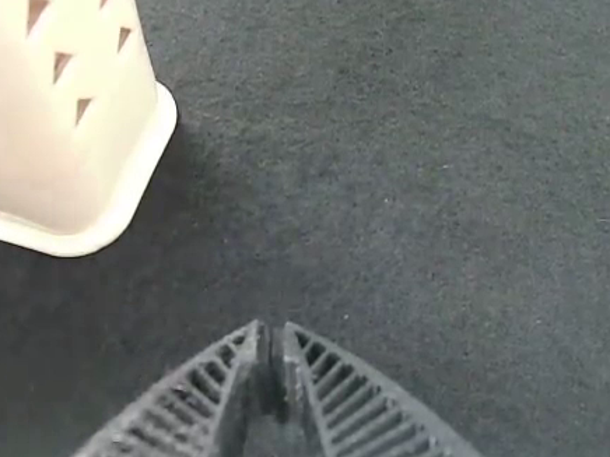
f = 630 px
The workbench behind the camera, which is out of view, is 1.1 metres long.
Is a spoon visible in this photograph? No, there is no spoon visible in this photograph.
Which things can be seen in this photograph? A cream-coloured plastic container with triangular holes, a dark textured surface and a pair of ribbed gripper fingers are visible.
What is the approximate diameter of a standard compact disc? 12 centimetres
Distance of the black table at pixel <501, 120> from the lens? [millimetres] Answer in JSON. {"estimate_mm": 209}
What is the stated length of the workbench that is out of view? 1.1 metres
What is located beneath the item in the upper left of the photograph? A dark, textured surface lies beneath the pale container.
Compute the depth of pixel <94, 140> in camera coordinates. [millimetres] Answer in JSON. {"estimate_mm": 169}
